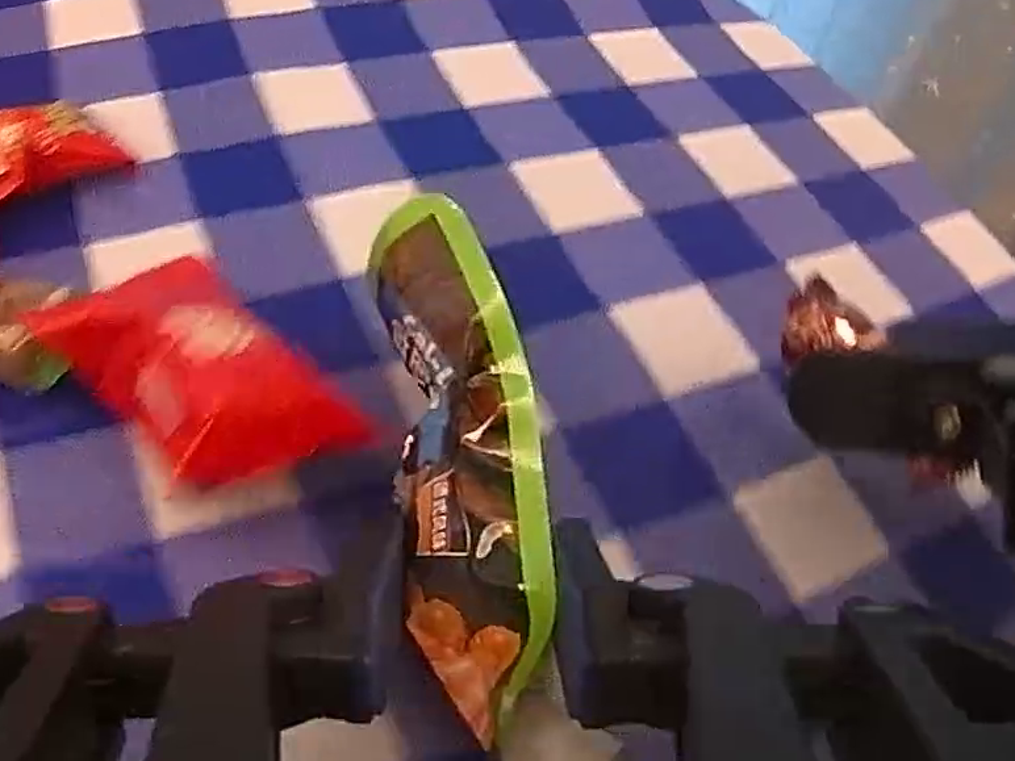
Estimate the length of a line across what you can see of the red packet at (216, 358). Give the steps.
Real span: about 3.1 cm
Edges: (145, 438), (255, 315)
Apparent span = sqrt((255 - 145)^2 + (438 - 315)^2) = 165 px
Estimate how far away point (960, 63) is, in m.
0.981
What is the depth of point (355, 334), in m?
0.211
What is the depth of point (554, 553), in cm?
12.4
